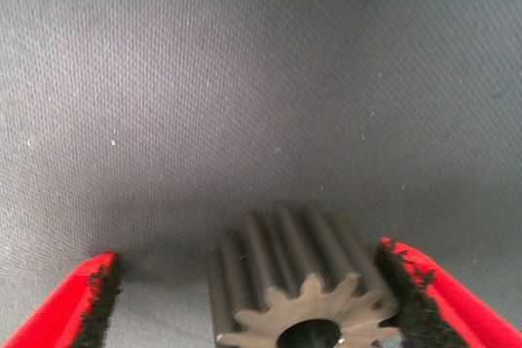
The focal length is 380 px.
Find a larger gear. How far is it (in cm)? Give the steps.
Position in the image: (302, 299)
Edges: (212, 307), (384, 284)
Apparent size = sqrt((384 - 212)^2 + (307 - 284)^2) = 174 px
Real size ≈ 3.6 cm
Distance from the camera = focal length * real size / apparent size = 380 * 3.6 / 174 = 7.9 cm
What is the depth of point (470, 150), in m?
0.10
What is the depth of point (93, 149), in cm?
8.3
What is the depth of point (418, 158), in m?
0.10
